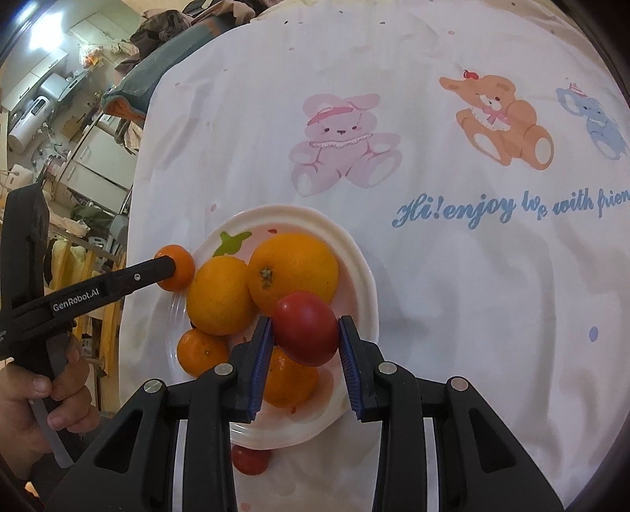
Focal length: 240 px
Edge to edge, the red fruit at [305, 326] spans 3.7 centimeters.
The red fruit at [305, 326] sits 10.3 centimeters from the camera.
